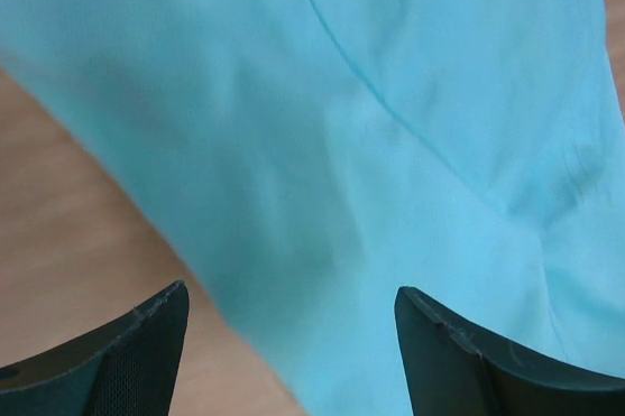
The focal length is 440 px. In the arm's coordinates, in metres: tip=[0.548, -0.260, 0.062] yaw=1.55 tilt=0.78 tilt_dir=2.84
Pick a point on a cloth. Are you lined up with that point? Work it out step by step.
Cloth: at (338, 136)
Spot straight below the gripper: (270, 268)
Error right in the picture ≈ 0.029 m
Error up in the picture ≈ 0.056 m
Picture right, in the arm's axes = (cos(yaw), sin(yaw)) = (cos(1.55), sin(1.55)) = (0.021, 1.000)
Picture up, in the arm's axes = (-sin(yaw), cos(yaw)) = (-1.000, 0.021)
Move = error right × picture right + error up × picture up = 0.029 × (0.021, 1.000) + 0.056 × (-1.000, 0.021) = (-0.055, 0.030) m
Goal = tip + move = (0.548, -0.260) + (-0.055, 0.030) = (0.493, -0.230) m
Length of the move = √((-0.055)² + 0.030²) = 0.063 m
Lined up (within 0.02 m)? 0.063 ≥ 0.02, so no
